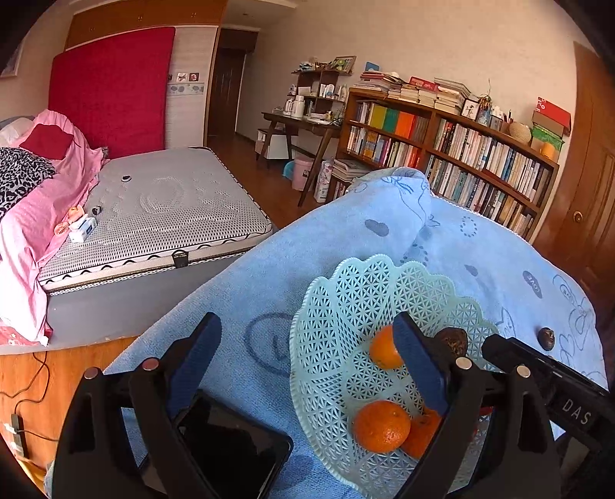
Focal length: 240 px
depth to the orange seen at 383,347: 17 cm.
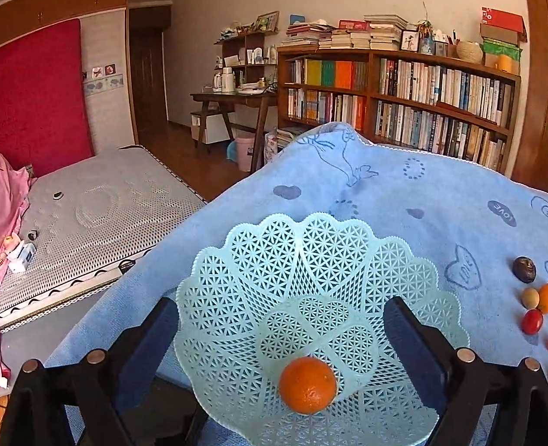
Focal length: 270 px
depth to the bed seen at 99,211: 110 cm.
